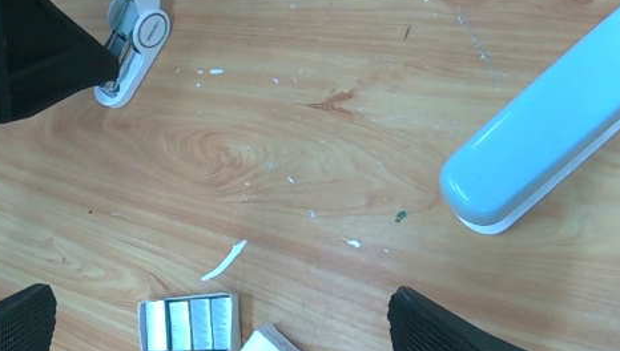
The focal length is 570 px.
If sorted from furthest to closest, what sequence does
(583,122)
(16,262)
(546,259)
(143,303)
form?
(16,262) → (143,303) → (546,259) → (583,122)

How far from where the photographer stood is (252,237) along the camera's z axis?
29.8 centimetres

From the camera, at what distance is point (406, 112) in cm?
27.9

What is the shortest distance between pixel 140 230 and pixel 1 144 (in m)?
0.141

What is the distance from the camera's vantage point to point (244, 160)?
30.7 cm

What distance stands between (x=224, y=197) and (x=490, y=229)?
0.135m

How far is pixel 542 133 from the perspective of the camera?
0.210 m

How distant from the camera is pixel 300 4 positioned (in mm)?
310

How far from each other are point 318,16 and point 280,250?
0.401 feet

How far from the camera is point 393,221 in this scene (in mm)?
272

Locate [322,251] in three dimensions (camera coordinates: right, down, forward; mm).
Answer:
(5, 38, 282)

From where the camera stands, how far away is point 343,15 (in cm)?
30.0

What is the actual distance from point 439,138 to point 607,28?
79mm

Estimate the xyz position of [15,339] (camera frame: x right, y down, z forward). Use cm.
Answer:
(-6.4, 3.6, 11.5)

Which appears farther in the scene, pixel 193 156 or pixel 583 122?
pixel 193 156

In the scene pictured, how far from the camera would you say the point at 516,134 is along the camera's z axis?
0.212m

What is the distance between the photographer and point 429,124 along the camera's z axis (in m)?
0.274

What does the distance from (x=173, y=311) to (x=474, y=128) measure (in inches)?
6.89

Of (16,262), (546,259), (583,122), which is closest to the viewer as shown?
(583,122)

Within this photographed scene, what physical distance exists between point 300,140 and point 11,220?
214mm

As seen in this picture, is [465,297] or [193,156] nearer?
[465,297]

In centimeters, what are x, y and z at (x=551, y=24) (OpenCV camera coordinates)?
(10.1, -6.3, 26.2)

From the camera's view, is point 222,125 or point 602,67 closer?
point 602,67
